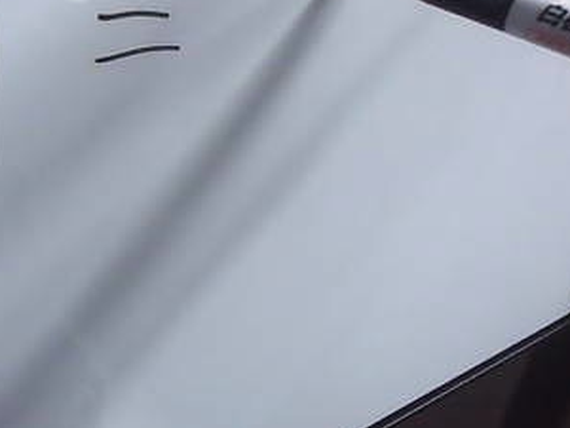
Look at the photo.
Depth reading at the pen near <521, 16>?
around 268 millimetres
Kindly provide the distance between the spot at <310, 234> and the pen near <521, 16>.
around 143 millimetres
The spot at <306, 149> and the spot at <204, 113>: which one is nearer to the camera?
the spot at <204, 113>
